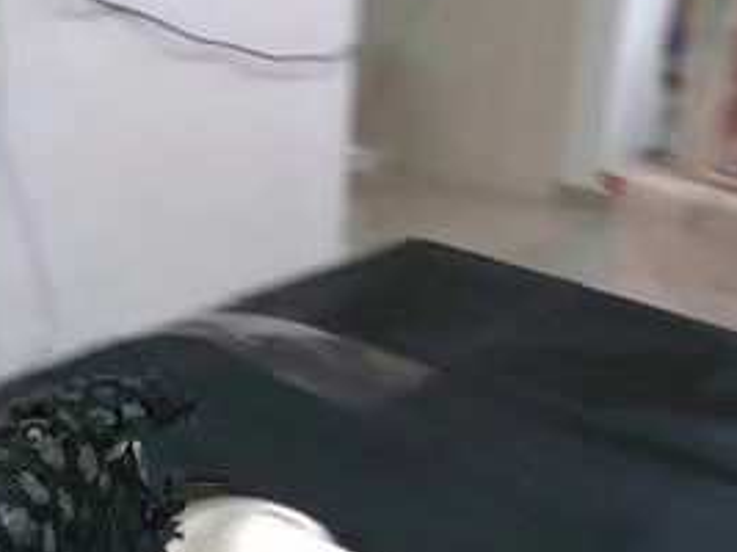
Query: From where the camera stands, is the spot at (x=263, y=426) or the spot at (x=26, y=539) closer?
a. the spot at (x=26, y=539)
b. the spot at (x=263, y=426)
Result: a. the spot at (x=26, y=539)
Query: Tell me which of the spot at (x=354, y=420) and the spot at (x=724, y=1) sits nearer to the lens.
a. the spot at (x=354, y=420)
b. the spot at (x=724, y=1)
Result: a. the spot at (x=354, y=420)
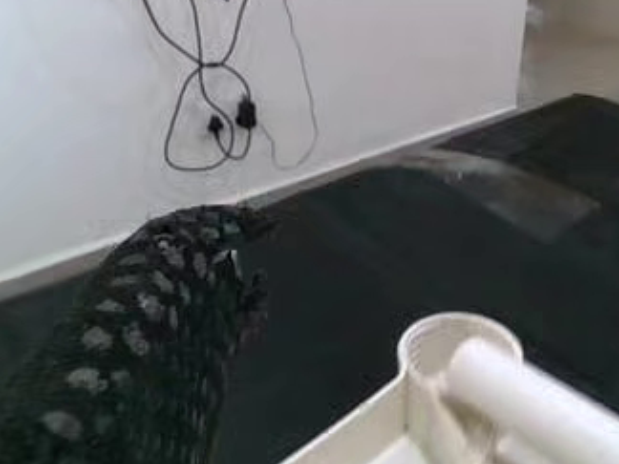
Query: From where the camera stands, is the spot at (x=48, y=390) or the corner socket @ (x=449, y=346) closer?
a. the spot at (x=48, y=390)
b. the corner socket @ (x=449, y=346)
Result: a. the spot at (x=48, y=390)
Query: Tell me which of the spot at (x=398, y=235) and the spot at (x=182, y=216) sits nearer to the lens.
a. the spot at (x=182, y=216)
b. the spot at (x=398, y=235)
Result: a. the spot at (x=182, y=216)
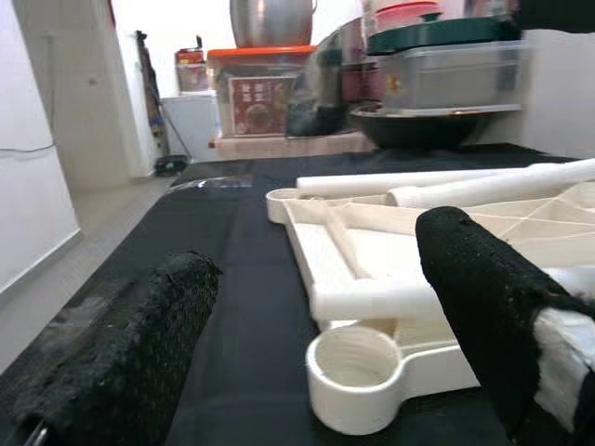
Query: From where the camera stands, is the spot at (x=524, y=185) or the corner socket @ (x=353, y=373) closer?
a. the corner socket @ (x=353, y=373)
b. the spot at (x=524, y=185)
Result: a. the corner socket @ (x=353, y=373)
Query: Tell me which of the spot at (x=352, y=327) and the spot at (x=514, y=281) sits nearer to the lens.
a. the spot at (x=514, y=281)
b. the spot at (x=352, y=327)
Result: a. the spot at (x=514, y=281)
